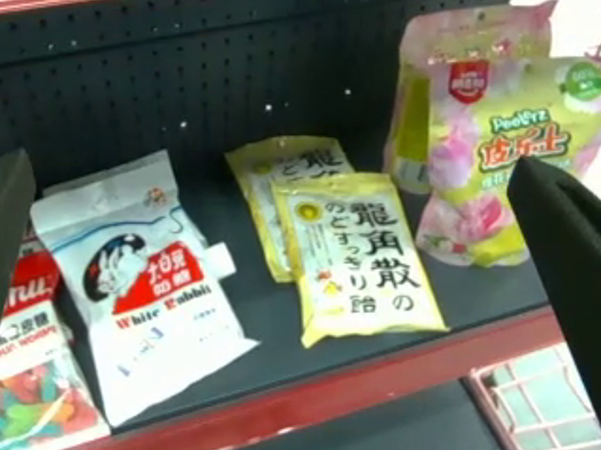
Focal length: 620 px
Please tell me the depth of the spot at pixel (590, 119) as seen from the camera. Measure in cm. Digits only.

56

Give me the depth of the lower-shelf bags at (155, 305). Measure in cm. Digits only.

53

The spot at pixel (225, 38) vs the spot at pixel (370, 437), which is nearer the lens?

spot at pixel (225, 38)

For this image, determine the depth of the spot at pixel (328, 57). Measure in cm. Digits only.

68

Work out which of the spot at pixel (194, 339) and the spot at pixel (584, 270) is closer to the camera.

spot at pixel (584, 270)

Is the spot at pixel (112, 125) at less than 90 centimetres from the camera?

Yes

